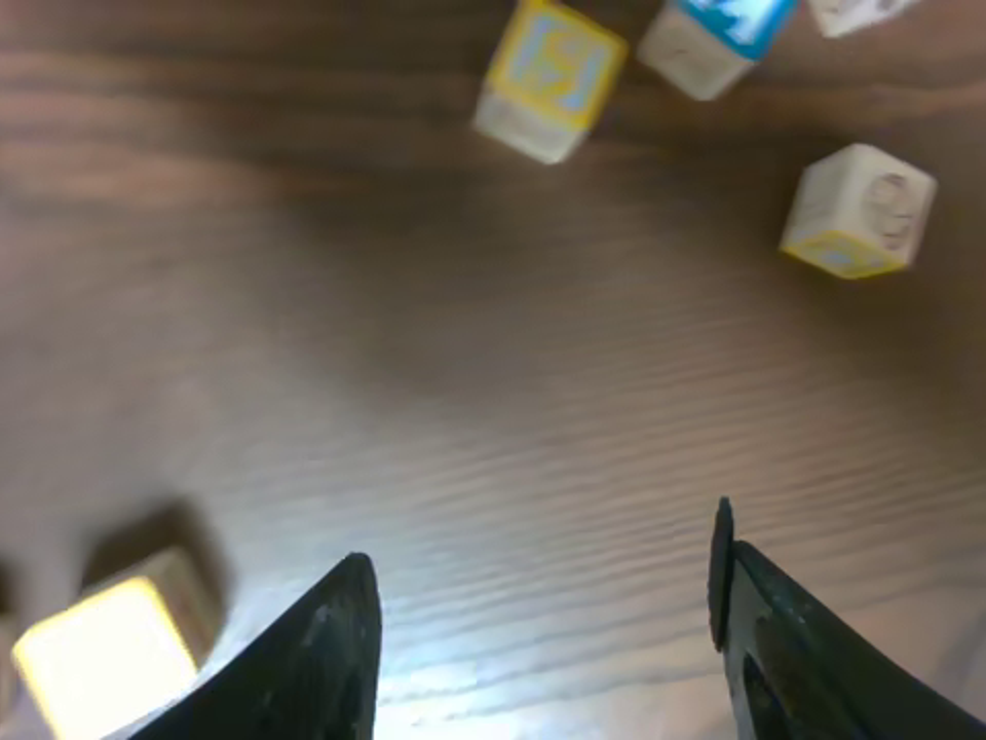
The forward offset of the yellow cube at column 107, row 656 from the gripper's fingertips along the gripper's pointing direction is 0.041 m.
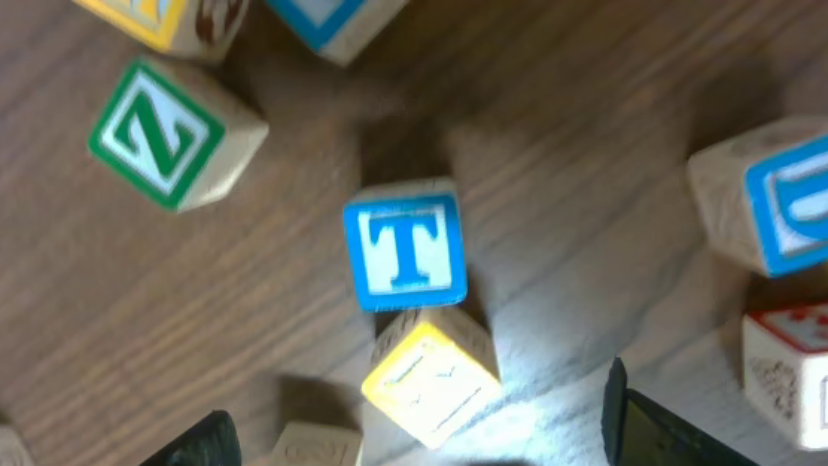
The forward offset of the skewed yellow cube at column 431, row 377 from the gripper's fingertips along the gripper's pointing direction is 0.041 m.
